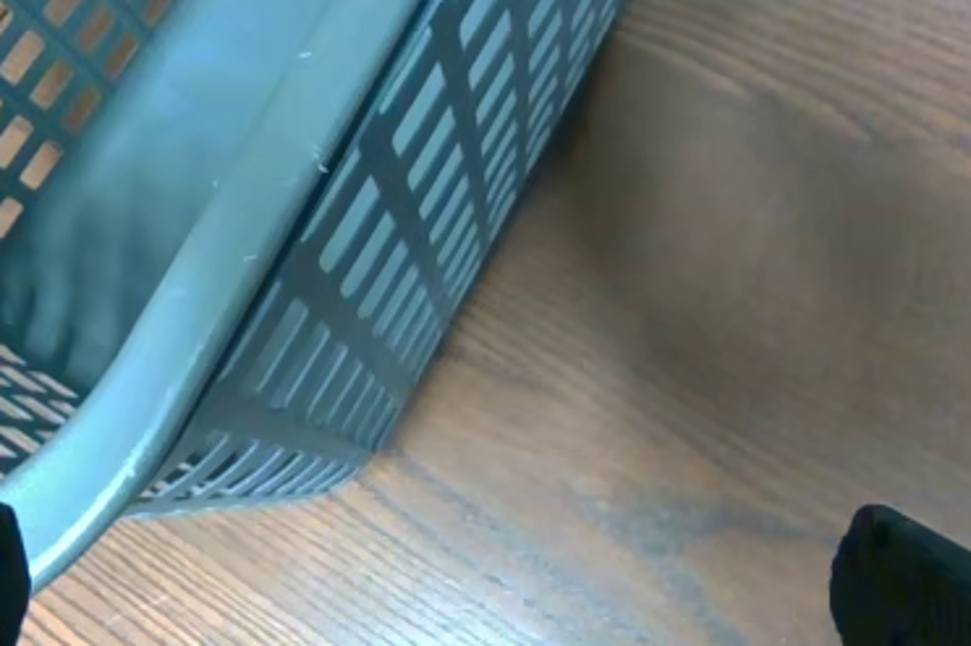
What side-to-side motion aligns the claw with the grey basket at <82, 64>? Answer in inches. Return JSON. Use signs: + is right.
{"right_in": -7.0}
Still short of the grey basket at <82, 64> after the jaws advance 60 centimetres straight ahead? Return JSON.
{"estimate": false}
